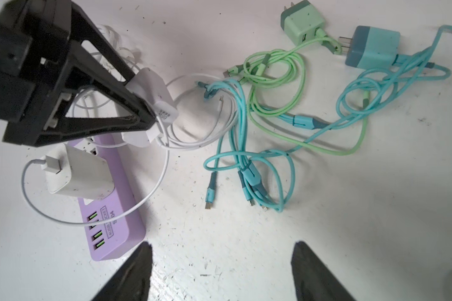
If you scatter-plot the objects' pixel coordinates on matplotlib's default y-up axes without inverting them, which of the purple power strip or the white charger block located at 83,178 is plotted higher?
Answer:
The purple power strip.
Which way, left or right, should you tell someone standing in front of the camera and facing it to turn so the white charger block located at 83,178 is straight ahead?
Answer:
Right.
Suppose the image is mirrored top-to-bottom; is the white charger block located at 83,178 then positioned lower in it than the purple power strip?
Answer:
Yes.
